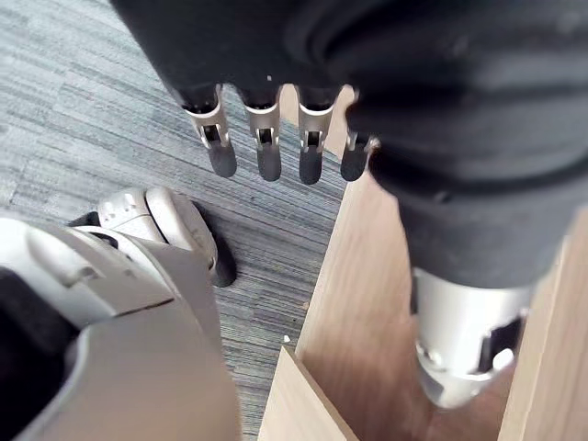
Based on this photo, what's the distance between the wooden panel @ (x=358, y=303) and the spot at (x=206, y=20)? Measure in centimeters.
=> 60.6cm
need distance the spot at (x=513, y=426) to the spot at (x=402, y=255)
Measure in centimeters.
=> 43.8cm
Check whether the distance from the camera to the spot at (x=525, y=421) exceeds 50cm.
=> no
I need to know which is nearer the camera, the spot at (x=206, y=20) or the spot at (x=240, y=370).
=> the spot at (x=206, y=20)
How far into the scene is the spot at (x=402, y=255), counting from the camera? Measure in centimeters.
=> 64.3cm
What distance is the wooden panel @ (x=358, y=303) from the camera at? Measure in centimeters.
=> 60.5cm
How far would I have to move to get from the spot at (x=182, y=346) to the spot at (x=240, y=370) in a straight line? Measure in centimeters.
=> 53.9cm
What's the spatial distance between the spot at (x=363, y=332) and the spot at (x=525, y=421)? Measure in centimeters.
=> 40.6cm
